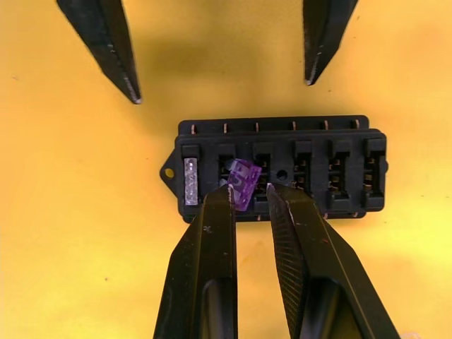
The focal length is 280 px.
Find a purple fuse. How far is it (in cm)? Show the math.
Location: (244, 176)
Edges: (228, 180), (254, 189)
Size in the image = √((254 − 228)² + (189 − 180)²) = 28 px
True size ≈ 1.1 cm
Distance = focal length × true size ÷ size in the image = 280 × 1.1 ÷ 28 = 11.0 cm
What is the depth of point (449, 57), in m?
0.13
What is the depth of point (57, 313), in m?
0.14
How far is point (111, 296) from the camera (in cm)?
14.3
